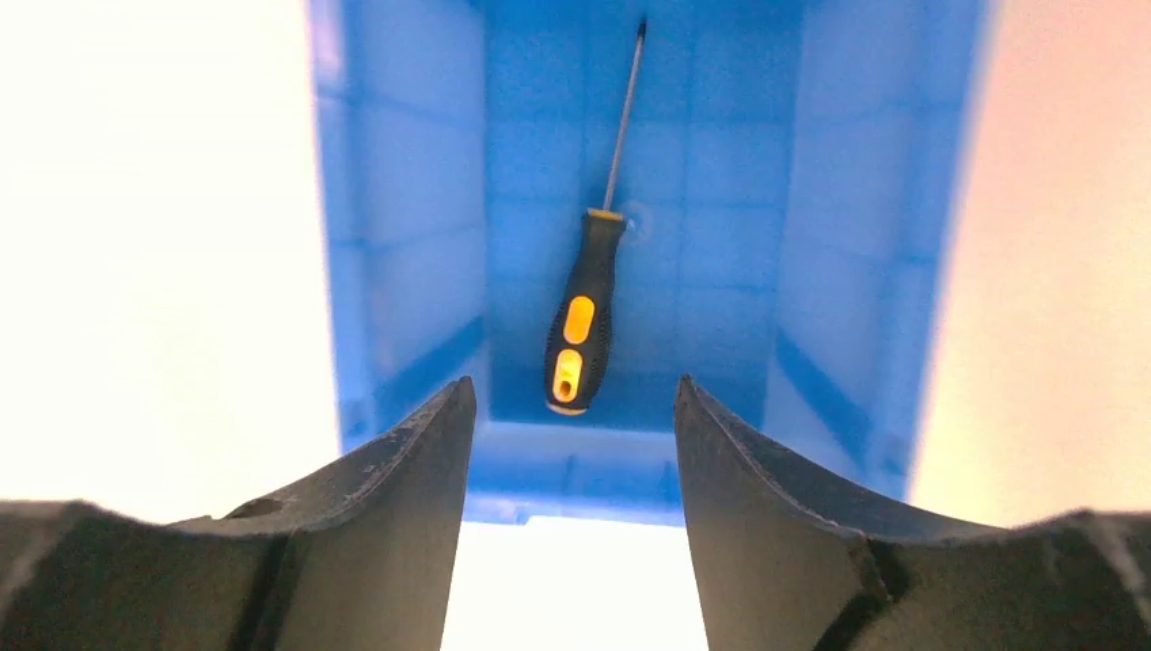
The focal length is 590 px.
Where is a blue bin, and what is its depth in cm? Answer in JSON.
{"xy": [407, 204], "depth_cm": 17.5}
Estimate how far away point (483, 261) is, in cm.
24.1
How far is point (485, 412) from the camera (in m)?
0.257
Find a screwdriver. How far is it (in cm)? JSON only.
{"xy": [582, 318], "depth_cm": 23.3}
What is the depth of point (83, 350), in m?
0.279
